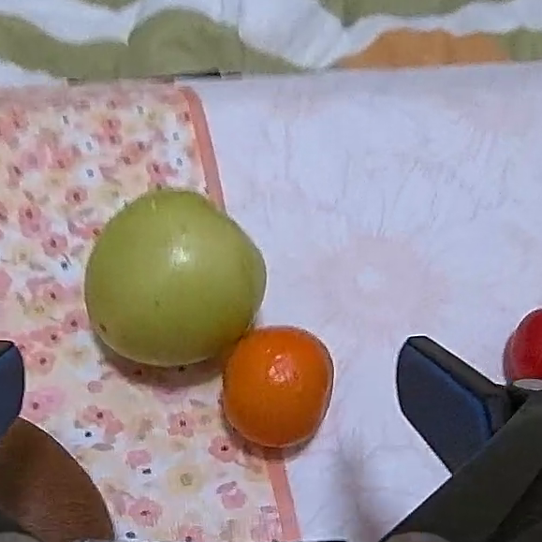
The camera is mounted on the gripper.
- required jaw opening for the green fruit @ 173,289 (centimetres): 5.2
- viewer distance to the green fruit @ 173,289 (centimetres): 19.5
